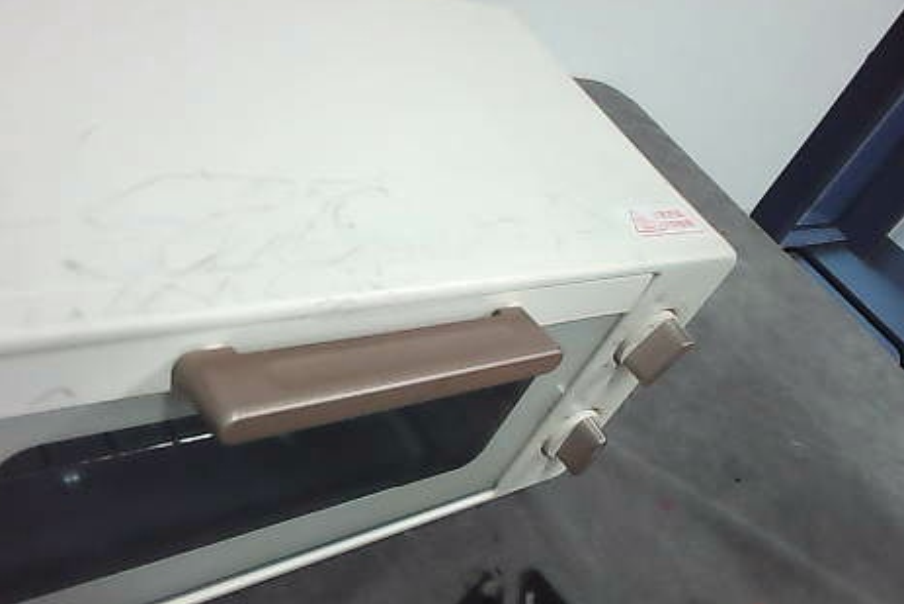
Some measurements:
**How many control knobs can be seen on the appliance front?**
Two.

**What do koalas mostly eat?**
Koalas mostly eat eucalyptus leaves.

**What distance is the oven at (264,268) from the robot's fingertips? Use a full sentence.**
Distance from the claw tips to the oven at (264,268) is estimated at 162 millimetres.

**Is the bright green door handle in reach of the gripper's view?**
The handle is brown, not green.

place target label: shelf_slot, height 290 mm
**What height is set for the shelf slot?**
290 mm.

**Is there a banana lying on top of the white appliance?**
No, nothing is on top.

